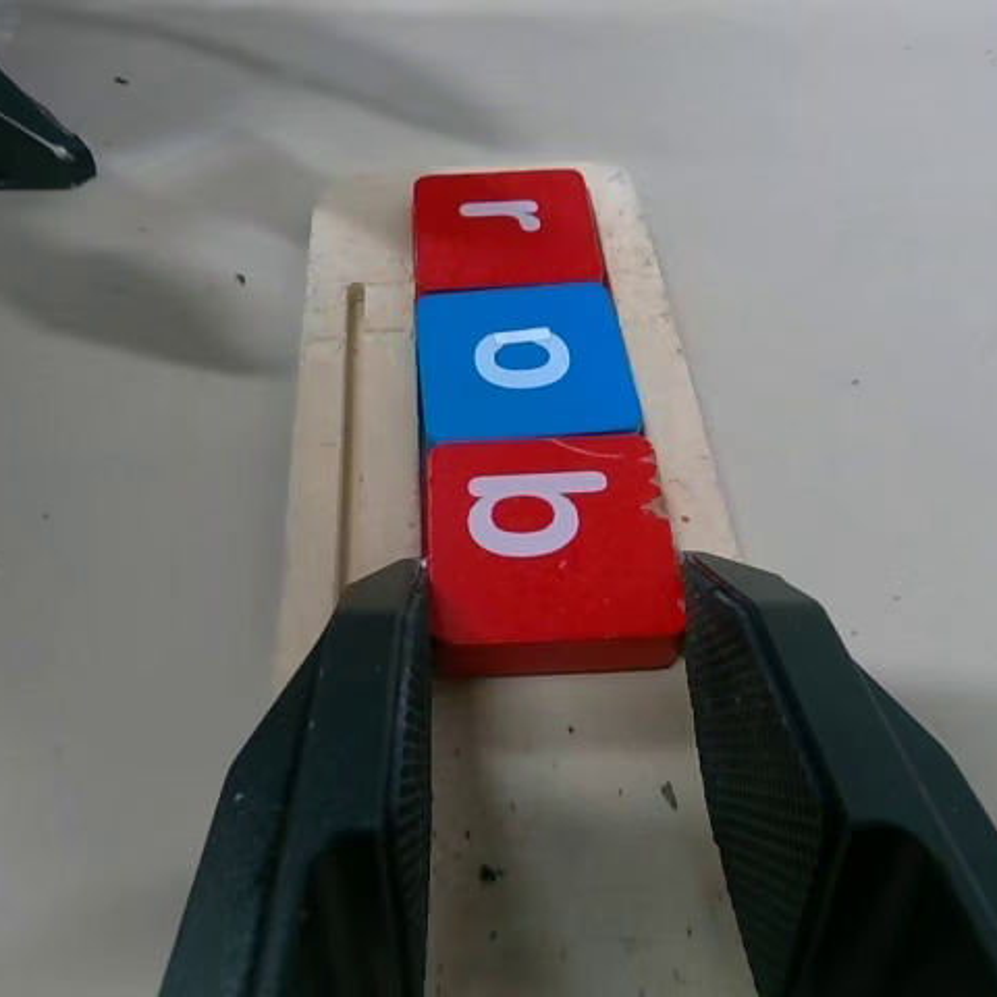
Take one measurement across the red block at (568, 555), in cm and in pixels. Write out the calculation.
Actual span: about 2.9 cm
Endpoints: (431, 563), (673, 549)
Apparent span = sqrt((673 - 431)^2 + (563 - 549)^2) = 242 px
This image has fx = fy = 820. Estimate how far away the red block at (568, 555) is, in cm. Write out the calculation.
Distance = focal length * actual span / apparent span = 820 * 2.9 / 242 = 9.8 cm
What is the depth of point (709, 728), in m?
0.086
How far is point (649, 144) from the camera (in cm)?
17.2
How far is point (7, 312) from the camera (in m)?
0.146
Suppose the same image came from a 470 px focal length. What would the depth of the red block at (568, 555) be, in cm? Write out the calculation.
Distance = focal length * actual span / apparent span = 470 * 2.9 / 242 = 5.6 cm
